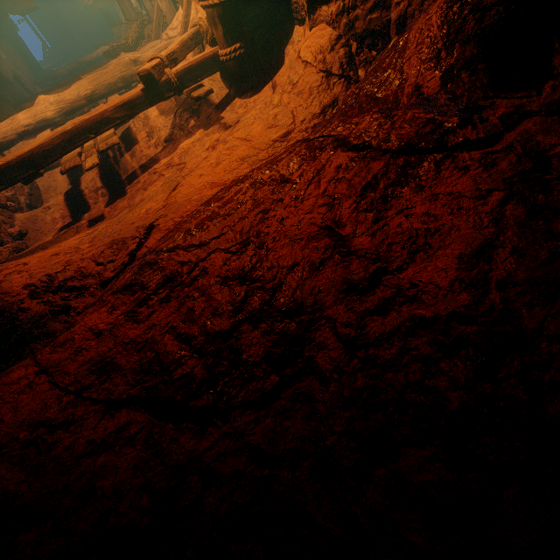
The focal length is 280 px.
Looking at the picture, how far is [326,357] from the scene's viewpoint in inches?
48.3

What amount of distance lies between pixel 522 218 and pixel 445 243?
1.00ft

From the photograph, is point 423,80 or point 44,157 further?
point 44,157

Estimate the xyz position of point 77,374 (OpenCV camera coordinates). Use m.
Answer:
(-0.96, 0.45, 1.32)

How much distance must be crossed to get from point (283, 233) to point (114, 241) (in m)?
1.43

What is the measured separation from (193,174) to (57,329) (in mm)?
1833

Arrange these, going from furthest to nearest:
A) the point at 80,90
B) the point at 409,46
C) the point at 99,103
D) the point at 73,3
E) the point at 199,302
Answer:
the point at 73,3
the point at 99,103
the point at 80,90
the point at 409,46
the point at 199,302

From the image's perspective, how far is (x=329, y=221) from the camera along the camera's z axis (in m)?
1.62

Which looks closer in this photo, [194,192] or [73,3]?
[194,192]

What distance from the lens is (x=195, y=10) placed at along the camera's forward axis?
4281 mm

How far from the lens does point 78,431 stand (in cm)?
117

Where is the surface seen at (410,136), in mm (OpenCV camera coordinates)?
(781, -859, 1672)

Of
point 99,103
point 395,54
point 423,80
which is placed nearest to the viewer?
point 423,80

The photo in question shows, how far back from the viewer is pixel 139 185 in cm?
355

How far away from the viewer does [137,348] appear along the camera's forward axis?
1407mm

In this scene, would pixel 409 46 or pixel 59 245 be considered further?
pixel 59 245

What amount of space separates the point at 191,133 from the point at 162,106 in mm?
1338

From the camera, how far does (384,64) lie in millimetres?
2215

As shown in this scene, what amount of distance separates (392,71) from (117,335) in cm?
255

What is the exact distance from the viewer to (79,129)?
3.23 meters

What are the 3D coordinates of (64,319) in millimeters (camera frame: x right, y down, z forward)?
(-1506, 278, 1955)

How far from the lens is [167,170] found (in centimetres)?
329

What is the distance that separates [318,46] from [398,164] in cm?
181
